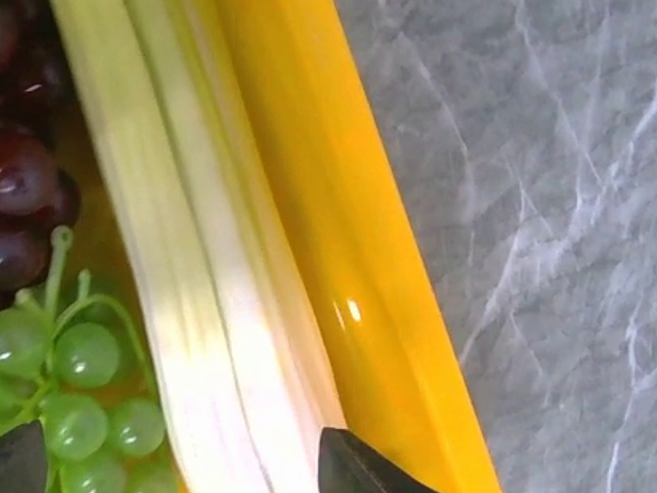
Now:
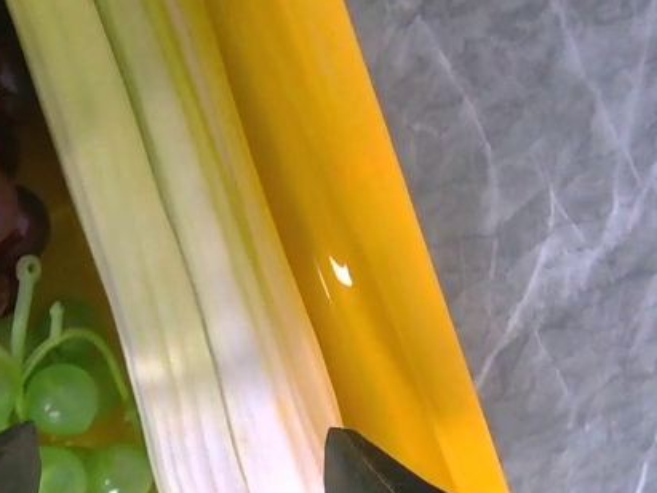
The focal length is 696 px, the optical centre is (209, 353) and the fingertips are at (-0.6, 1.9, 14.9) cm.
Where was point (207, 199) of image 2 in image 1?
[218, 176]
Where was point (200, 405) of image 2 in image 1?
[210, 360]
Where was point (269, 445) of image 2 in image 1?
[271, 398]
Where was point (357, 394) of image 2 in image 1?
[352, 368]
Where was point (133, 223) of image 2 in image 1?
[154, 194]
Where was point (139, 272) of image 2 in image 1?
[159, 238]
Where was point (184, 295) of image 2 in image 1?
[197, 260]
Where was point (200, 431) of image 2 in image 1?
[209, 384]
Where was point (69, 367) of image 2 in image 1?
[94, 326]
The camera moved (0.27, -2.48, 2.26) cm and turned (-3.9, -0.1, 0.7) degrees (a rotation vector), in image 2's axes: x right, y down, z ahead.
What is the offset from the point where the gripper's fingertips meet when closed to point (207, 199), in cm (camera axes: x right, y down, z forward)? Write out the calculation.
Match in image 1: (218, 176)
Lens distortion: small
Without the rotation = (218, 176) rotated by (3.9, 0.1, -0.7) degrees = (217, 124)
Shift in y = 124 - 199 = -75 px
Pixels from centre = 124 - 353 = -229 px
Depth = (focal length × move down - pixels from centre × move ahead) / shift = (696 × (-2.48) - (-229) × 2.26) / (-75) = (-1726.08 - (-517.54)) / (-75) = -1208.54 / (-75) = 16.1 cm
Right of the camera = (x - centre x) × depth / focal length = (207 - 209) × 16.1 / 696 = 0.0 cm
Down from the camera = (y - centre y) × depth / focal length = (199 - 353) × 16.1 / 696 = -3.6 cm
Offset = (right, down, depth) - fingertips = (0.0, -3.6, 16.1) - (-0.6, 1.9, 14.9) = (0.6, -5.5, 1.2) cm
Is that point where the fingertips would close? no
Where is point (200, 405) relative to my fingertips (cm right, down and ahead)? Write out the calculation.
Match in image 1: (210, 360)
Lens distortion: small
Without the rotation = (210, 360) rotated by (3.9, 0.1, -0.7) degrees = (211, 313)
Shift in y = 313 - 405 = -92 px
Pixels from centre = 313 - 353 = -40 px
Depth = (focal length × move down - pixels from centre × move ahead) / shift = (696 × (-2.48) - (-40) × 2.26) / (-92) = (-1726.08 - (-90.4)) / (-92) = -1635.68 / (-92) = 17.8 cm
Right of the camera = (x - centre x) × depth / focal length = (200 - 209) × 17.8 / 696 = -0.2 cm
Down from the camera = (y - centre y) × depth / focal length = (405 - 353) × 17.8 / 696 = 1.3 cm
Offset = (right, down, depth) - fingertips = (-0.2, 1.3, 17.8) - (-0.6, 1.9, 14.9) = (0.4, -0.6, 2.9) cm
Is that point where the fingertips would close? no
